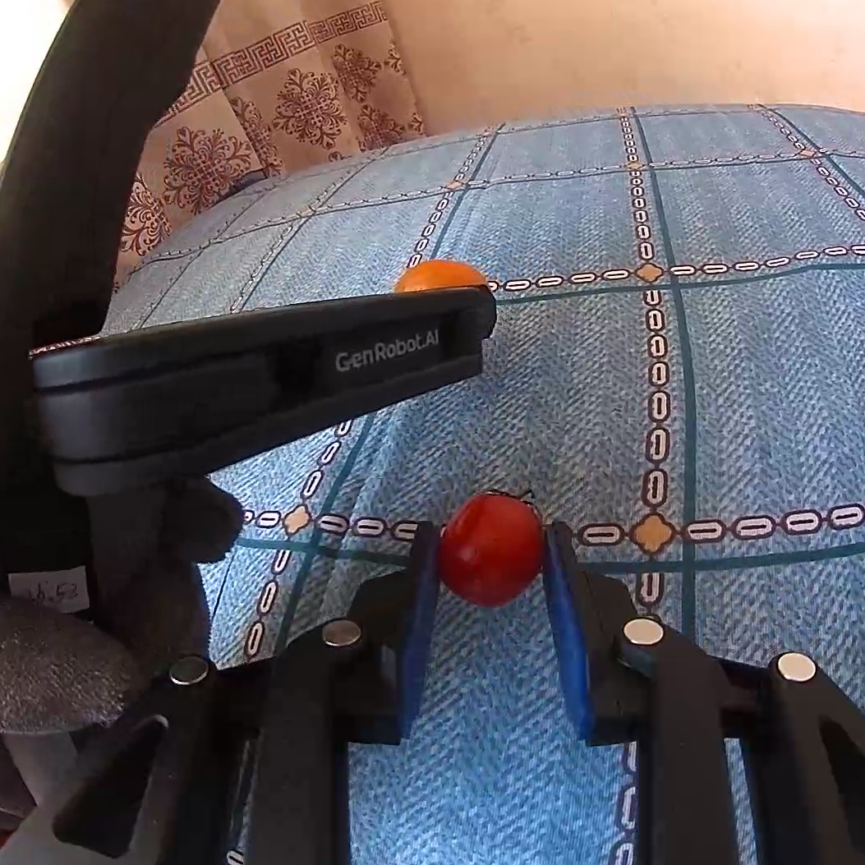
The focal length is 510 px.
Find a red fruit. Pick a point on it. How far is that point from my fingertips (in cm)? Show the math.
Where the fingertips would meet: pixel (491, 551), depth ~ 12.9 cm
Red fruit: pixel (490, 546), depth ~ 10.8 cm
Ahead = object depth - fingertip depth = 10.8 - 12.9 = -2.1 cm
Right of the fingertips ~ 0.0 cm
Down from the fingertips ~ -0.7 cm
Straight-line distance = sqrt(ahead**2 + right**2 + down**2) = sqrt((-2.1)**2 + 0.0**2 + (-0.7)**2) = 2.2 cm
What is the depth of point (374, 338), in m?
0.084
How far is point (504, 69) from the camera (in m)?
0.882
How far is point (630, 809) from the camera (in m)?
0.094
